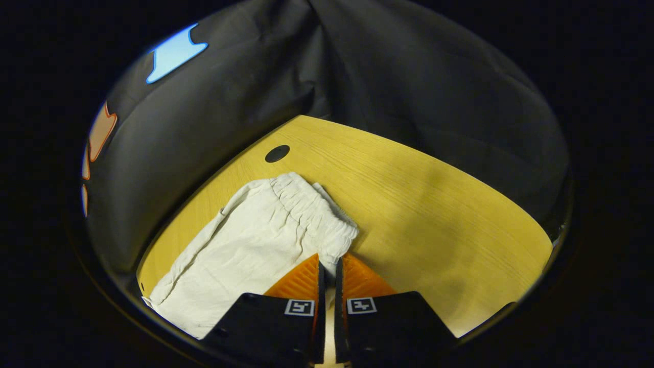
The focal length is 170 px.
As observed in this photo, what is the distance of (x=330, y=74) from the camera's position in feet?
1.329

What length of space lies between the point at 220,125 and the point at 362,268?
1.285 feet

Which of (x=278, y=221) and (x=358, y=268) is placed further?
(x=278, y=221)

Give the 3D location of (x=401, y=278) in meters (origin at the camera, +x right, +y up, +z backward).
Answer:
(0.062, -0.086, -0.107)

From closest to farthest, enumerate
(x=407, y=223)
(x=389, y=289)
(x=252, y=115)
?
(x=389, y=289) → (x=407, y=223) → (x=252, y=115)

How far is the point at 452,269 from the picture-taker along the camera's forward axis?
9.5 centimetres

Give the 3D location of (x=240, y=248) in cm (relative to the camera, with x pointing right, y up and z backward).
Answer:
(-10.2, -8.0, -16.0)

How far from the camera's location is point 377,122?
0.501 meters

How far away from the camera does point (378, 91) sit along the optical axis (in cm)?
43.0

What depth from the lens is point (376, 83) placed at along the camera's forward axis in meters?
0.413

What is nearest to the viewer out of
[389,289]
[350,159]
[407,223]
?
[389,289]

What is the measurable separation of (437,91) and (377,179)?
39.9 cm

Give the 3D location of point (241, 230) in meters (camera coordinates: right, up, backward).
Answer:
(-0.107, -0.060, -0.178)

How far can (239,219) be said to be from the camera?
7.36 inches

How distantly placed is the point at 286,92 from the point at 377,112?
0.982 ft

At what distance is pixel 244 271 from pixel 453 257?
0.681 ft

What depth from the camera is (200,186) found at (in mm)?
314

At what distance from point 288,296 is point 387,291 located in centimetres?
5.6

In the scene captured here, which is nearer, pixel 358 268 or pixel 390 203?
pixel 358 268

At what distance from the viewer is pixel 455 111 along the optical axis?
29.4 cm

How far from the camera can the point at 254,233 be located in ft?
0.563

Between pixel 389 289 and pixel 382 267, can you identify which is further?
pixel 382 267

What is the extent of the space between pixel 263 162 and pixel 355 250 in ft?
0.787
